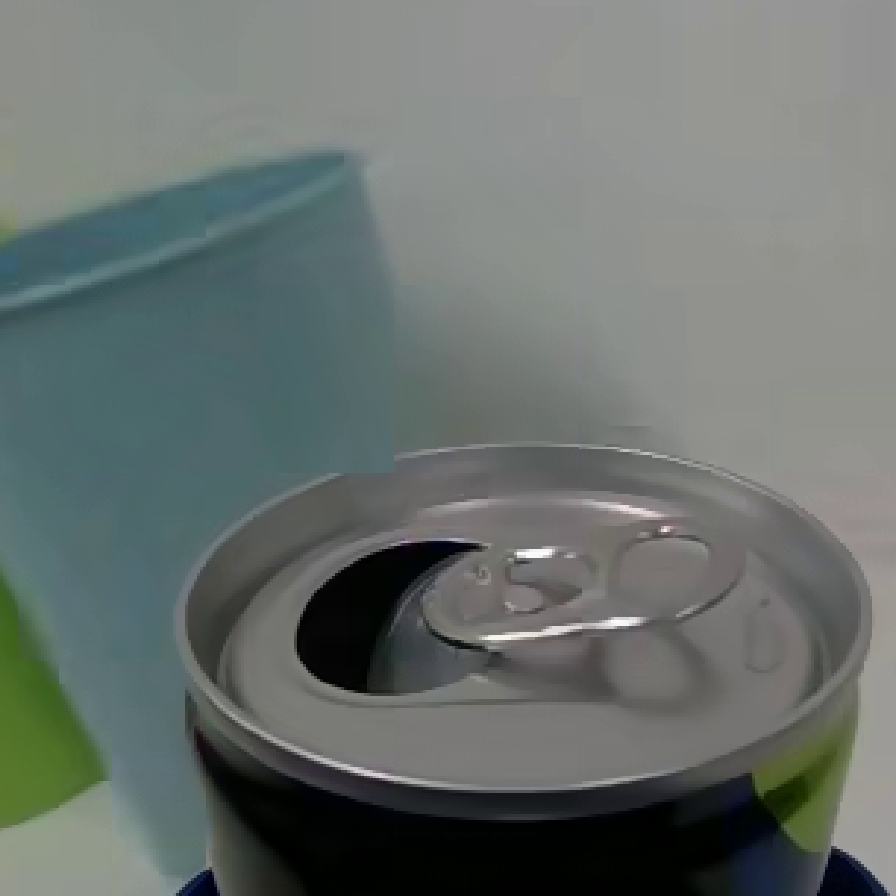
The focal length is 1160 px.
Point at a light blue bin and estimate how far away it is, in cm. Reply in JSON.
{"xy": [95, 409], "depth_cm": 31.6}
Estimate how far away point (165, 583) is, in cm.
34.2
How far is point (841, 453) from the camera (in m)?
0.48
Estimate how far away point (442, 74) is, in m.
0.47
